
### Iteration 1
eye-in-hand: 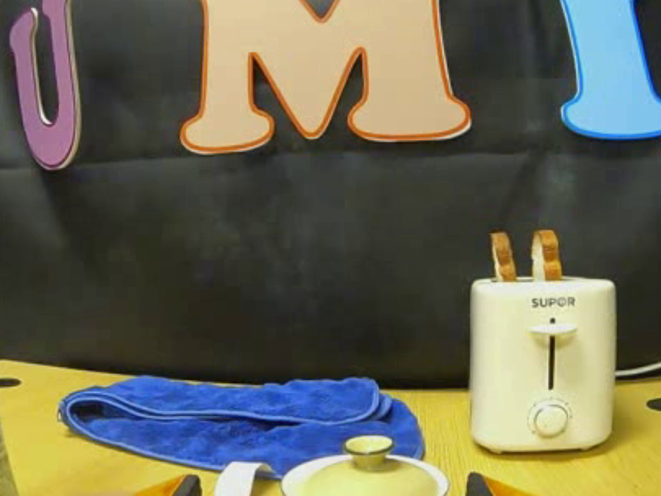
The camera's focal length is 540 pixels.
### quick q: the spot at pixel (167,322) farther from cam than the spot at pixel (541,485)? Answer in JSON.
{"estimate": true}

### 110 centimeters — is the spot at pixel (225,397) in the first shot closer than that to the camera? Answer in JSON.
{"estimate": true}


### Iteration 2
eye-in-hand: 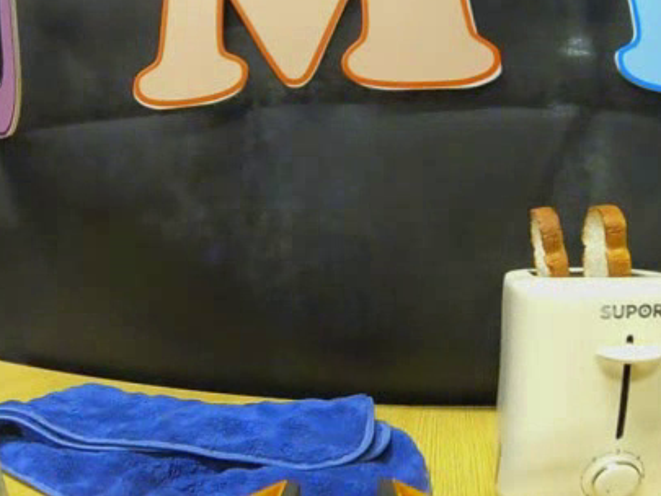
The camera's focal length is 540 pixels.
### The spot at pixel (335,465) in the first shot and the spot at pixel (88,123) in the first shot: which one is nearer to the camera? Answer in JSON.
{"estimate": "spot at pixel (335,465) in the first shot"}

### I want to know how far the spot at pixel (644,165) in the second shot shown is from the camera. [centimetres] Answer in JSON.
{"estimate_cm": 46.2}

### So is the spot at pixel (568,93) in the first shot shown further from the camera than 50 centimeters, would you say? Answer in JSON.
{"estimate": true}

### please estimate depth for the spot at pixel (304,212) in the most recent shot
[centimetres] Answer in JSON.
{"estimate_cm": 53.9}

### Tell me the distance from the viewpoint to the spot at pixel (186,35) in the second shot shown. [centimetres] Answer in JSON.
{"estimate_cm": 52.3}

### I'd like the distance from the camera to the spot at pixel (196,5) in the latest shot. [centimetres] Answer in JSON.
{"estimate_cm": 51.9}

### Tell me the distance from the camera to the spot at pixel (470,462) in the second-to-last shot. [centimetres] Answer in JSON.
{"estimate_cm": 42.6}

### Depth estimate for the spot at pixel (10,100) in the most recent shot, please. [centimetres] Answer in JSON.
{"estimate_cm": 53.6}

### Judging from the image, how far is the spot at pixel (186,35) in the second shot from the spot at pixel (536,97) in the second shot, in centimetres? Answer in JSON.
{"estimate_cm": 38.3}

